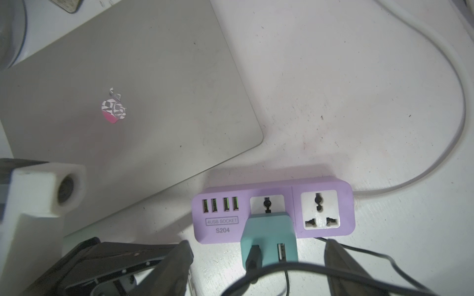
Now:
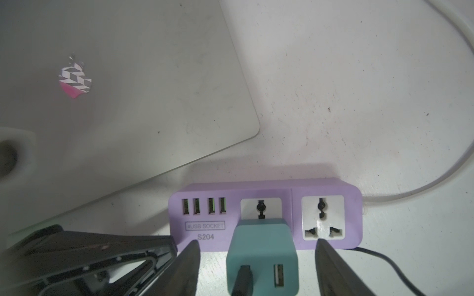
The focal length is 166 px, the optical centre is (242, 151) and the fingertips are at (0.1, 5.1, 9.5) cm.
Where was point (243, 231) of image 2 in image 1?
[253, 223]
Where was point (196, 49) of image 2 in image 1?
[207, 77]
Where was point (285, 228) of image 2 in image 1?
[287, 218]
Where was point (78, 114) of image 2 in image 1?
[117, 136]
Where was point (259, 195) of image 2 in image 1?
[265, 193]
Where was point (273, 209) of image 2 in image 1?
[277, 204]
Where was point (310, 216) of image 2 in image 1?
[309, 209]
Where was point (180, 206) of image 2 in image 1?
[201, 205]
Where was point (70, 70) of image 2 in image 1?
[109, 101]
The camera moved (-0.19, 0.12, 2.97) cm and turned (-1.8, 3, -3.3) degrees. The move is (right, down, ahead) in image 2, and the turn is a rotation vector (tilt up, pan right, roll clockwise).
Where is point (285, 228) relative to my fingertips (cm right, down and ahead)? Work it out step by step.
Same point in image 1: (287, 218)
Lens distortion: small
With the camera's turn undone = (287, 218) rotated by (1.8, -3, 3.3) degrees = (274, 213)
Disparity in y = 213 - 228 = -15 px
Pixels from centre = 213 - 151 = 62 px
Depth = (focal length * move down - pixels from centre * move ahead) / disparity = (166 * 0.12 - 62 * 2.97) / (-15) = (19.92 - 184.14) / (-15) = -164.22 / (-15) = 10.9 cm
Right of the camera ~ 2.8 cm
Down from the camera ~ 4.7 cm
Offset = (right, down, depth) - fingertips = (2.8, 4.7, 10.9) - (0.1, 5.1, 9.5) = (2.7, -0.4, 1.4) cm
Between the fingers? maybe
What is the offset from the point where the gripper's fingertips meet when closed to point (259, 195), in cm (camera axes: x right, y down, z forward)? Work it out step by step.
Same point in image 1: (265, 193)
Lens distortion: small
With the camera's turn undone = (265, 193) rotated by (1.8, -3, 3.3) degrees = (254, 188)
Disparity in y = 188 - 195 = -7 px, too small to triangulate
Depth ~ 12.8 cm
Right of the camera ~ 1.3 cm
Down from the camera ~ 3.1 cm
Offset = (right, down, depth) - fingertips = (1.3, 3.1, 12.8) - (0.1, 5.1, 9.5) = (1.2, -2.0, 3.3) cm
Between the fingers? no
